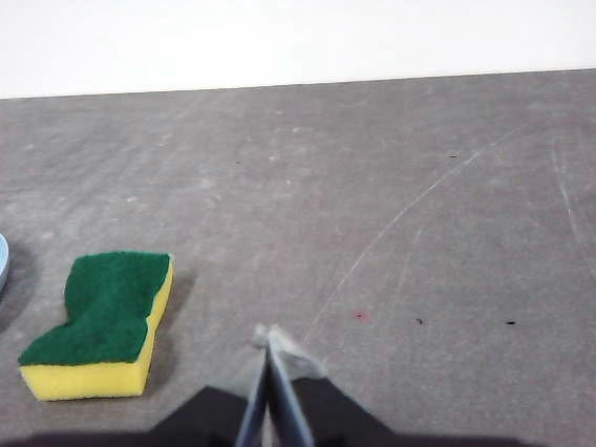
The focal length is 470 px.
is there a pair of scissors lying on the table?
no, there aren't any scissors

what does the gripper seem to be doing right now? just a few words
holding something whitish above the table

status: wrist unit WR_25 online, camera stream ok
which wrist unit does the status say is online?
the wrist unit online is WR_25.

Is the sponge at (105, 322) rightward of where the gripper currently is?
no

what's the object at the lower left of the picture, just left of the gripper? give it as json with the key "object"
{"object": "sponge"}

